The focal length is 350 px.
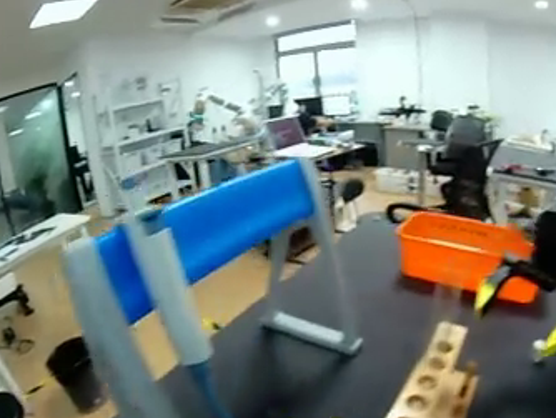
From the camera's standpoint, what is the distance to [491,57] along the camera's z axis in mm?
4066

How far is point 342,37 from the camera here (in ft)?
18.044

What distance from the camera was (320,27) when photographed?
5.609m

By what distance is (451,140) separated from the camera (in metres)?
2.768

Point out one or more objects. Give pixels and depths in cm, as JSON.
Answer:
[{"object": "pipette", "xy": [180, 313], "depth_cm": 23.8}]

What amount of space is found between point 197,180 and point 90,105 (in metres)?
1.957

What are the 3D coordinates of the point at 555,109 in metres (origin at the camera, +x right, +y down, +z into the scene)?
(3.728, -1.694, 3.725)

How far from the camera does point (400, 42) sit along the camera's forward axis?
4836 millimetres

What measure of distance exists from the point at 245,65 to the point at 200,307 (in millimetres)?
5008

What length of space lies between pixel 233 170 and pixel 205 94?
2274mm

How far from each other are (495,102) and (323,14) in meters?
2.798

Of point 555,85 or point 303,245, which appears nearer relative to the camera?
point 303,245

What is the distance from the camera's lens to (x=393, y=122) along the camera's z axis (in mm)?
4330

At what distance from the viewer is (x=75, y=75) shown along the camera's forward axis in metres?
4.316

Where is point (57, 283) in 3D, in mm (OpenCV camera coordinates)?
(-2028, 550, 2732)

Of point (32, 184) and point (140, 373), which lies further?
point (32, 184)

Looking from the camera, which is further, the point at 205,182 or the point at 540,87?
the point at 540,87

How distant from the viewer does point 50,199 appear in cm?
498.6
